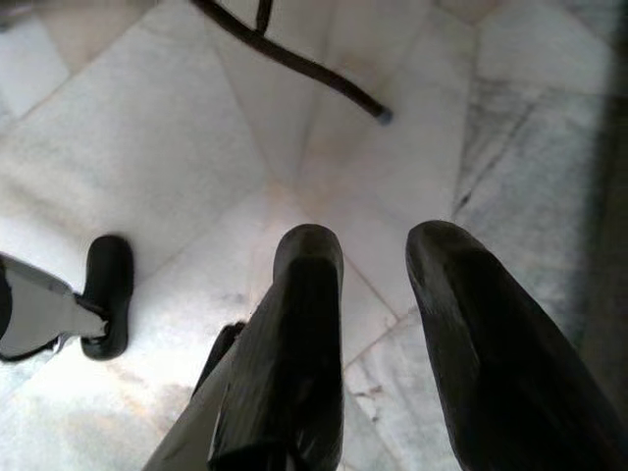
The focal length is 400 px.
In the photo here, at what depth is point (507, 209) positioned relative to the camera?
65.5 centimetres

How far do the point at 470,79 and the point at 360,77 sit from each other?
0.602ft

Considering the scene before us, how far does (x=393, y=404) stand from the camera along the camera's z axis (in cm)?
65.1

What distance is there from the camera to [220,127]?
25.04 inches

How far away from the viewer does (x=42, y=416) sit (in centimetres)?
63.7

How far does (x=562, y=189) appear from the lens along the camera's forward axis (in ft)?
2.160

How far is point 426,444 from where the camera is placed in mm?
653

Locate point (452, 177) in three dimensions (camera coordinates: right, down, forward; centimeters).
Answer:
(22.7, -8.8, 65.2)

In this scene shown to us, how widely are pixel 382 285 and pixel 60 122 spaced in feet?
1.898

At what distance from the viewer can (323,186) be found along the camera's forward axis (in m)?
0.642

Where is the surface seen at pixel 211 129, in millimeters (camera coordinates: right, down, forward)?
(-165, -163, 636)

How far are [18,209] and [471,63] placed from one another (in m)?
0.772

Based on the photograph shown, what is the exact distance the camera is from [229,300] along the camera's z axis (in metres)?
0.639

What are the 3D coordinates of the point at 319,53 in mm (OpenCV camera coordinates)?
(8, -285, 636)

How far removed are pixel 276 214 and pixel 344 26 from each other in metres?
0.323

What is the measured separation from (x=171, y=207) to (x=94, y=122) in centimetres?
18.3

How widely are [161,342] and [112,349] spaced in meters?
0.071

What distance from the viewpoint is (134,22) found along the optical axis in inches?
24.70
